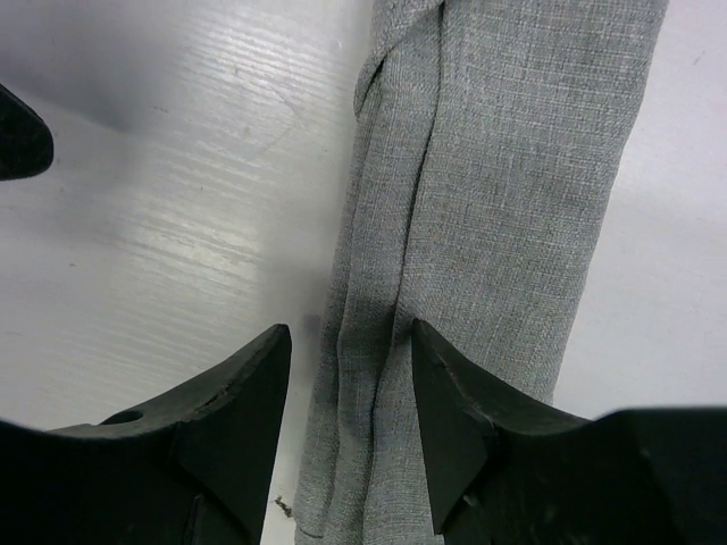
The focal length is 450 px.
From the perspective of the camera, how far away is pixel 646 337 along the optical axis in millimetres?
178

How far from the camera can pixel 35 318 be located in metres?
0.157

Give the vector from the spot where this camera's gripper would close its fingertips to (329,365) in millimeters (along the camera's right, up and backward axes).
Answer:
(-8, -14, -17)

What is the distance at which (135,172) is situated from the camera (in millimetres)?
146

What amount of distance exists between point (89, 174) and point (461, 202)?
0.122 meters

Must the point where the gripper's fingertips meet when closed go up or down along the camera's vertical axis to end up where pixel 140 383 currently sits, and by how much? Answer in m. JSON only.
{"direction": "down", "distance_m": 0.021}

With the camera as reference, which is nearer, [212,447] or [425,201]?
[212,447]

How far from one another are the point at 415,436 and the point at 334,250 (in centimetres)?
7.6

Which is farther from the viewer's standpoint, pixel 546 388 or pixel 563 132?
pixel 546 388

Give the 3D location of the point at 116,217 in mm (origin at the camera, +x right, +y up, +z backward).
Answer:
(-84, 20, -150)

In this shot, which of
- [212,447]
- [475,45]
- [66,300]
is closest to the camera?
[212,447]

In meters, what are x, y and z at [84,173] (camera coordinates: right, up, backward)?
(-0.092, 0.033, -0.145)

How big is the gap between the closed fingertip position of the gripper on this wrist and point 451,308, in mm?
36

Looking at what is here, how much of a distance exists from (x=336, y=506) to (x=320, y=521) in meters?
0.012

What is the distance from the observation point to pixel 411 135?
0.458 feet

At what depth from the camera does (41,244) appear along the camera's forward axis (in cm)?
15.0

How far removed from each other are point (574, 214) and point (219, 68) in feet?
0.403

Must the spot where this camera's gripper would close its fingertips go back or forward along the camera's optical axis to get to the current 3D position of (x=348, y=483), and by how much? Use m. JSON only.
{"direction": "forward", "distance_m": 0.027}

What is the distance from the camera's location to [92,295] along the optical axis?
15.6 centimetres

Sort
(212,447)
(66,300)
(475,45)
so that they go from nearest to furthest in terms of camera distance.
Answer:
(212,447), (475,45), (66,300)

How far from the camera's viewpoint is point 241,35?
13.7 centimetres

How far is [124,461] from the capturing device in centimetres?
4.9

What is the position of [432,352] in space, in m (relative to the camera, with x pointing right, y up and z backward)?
(0.017, -0.019, -0.114)

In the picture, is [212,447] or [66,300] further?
[66,300]

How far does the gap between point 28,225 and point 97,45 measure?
6.3 centimetres

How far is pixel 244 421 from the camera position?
0.095m
